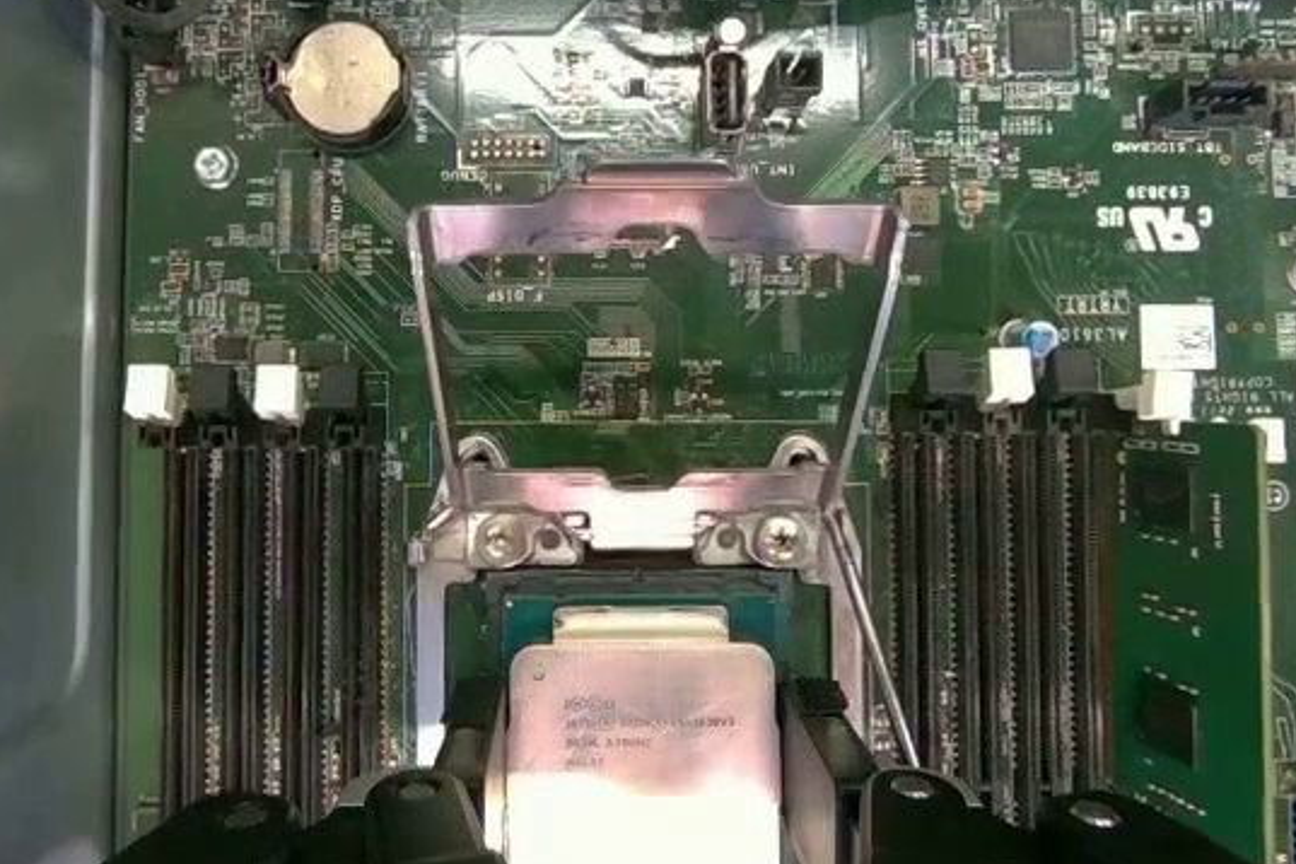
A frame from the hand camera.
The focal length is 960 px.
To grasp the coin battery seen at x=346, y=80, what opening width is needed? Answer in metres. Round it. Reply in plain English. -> 0.02 m wide.
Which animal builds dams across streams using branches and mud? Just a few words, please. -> The beaver
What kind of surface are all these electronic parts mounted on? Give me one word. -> Motherboard
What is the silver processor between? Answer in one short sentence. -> It is between the black fingers of the gripper.
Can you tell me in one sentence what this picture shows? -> A black gripper holds a silver processor over the socket of a green computer motherboard, with an open metal frame behind it and memory slots on both sides.
